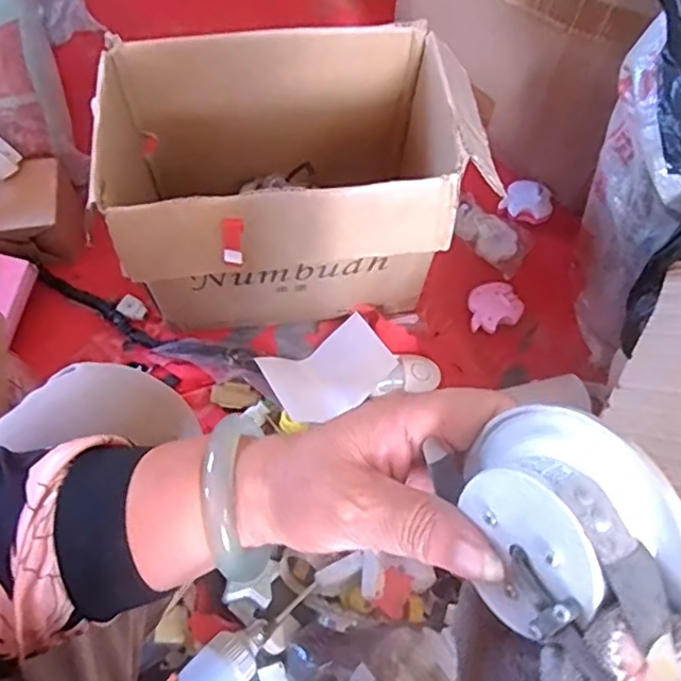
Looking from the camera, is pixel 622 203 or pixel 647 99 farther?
pixel 622 203

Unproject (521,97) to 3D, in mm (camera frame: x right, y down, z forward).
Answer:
(248, -334, 876)

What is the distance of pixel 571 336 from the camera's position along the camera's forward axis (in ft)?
3.02

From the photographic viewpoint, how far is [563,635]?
185mm

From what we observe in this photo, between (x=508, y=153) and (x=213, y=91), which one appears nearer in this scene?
(x=213, y=91)

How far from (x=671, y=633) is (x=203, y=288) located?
646mm

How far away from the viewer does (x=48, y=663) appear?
1.181 feet

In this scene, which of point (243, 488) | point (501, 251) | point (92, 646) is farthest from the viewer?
point (501, 251)

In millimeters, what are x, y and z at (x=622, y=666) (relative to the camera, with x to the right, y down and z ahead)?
(79, 92, 177)

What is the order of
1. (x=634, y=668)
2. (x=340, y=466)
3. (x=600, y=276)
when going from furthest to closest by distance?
(x=600, y=276) > (x=340, y=466) > (x=634, y=668)

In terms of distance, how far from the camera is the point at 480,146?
2.314 feet

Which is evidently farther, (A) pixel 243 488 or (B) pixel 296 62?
(B) pixel 296 62

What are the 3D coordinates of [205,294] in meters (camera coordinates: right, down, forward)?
(-0.165, -0.055, 0.765)

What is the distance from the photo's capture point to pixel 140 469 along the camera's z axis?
28.3 cm

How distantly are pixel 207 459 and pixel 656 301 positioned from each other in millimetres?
570

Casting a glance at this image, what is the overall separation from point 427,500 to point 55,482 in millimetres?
171

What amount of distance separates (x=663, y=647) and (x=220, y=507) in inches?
6.84

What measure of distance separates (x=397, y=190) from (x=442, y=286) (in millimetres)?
325

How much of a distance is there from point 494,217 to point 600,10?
1.081 ft

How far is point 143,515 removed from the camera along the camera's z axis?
27.3cm

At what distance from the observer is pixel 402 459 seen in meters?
0.24

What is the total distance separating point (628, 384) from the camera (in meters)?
0.61

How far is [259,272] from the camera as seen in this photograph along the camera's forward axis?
2.421 ft
